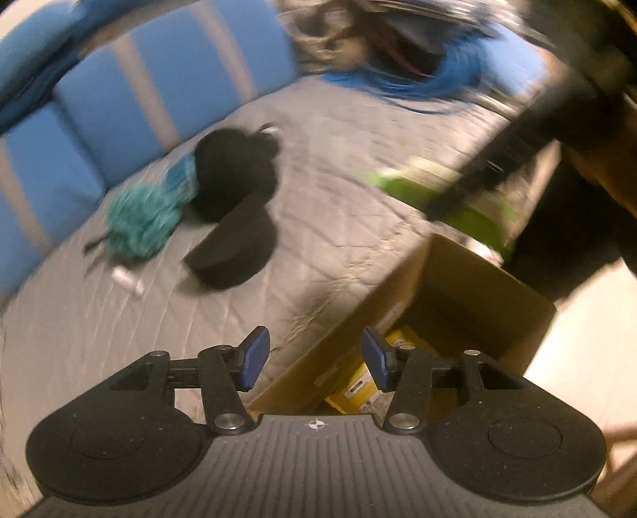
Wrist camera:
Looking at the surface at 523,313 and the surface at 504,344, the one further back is the surface at 504,344.
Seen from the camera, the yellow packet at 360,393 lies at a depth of 31.8 cm.
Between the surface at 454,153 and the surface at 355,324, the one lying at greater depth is the surface at 454,153.
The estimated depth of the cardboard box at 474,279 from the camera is 28.3 cm.
